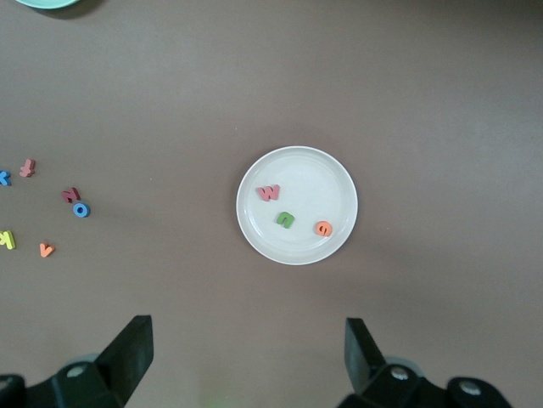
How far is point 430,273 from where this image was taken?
574mm

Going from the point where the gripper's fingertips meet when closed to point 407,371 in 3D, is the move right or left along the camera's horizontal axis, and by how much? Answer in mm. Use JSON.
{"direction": "right", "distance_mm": 53}

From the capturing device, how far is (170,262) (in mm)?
593

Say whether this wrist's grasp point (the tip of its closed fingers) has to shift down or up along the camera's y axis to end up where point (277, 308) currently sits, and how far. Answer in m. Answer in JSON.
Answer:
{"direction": "down", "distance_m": 0.128}

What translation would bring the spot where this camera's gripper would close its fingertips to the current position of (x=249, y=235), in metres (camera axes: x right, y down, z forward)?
(-0.029, -0.008, 0.391)

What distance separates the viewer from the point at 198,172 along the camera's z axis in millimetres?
557

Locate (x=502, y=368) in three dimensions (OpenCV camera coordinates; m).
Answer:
(0.424, 0.302, 0.603)

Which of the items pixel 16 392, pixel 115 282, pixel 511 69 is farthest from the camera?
pixel 115 282

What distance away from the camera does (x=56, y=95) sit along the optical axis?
1.777 ft

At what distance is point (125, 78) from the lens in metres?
0.531

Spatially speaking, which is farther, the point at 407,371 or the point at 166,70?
the point at 166,70

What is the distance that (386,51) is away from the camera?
0.505m

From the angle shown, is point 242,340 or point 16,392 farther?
point 242,340

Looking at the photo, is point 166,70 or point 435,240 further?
point 435,240

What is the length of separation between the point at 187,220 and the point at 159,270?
0.112 metres

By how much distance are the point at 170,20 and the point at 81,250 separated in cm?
42.6

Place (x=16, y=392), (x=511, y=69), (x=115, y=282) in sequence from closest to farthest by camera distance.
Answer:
(x=16, y=392) < (x=511, y=69) < (x=115, y=282)

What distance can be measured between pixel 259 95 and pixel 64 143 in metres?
0.344

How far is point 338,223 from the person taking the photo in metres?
0.554

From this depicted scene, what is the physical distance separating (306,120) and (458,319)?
44.7 cm

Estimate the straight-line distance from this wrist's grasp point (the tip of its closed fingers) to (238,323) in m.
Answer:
0.478

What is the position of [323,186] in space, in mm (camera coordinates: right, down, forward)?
(83, -31, 546)

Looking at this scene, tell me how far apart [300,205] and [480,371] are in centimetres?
46.2

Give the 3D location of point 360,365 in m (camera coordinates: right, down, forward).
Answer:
(0.033, 0.060, 0.123)

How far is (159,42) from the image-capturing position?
518 millimetres

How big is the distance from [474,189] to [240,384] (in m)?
0.556

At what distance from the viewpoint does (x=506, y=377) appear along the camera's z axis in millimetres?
606
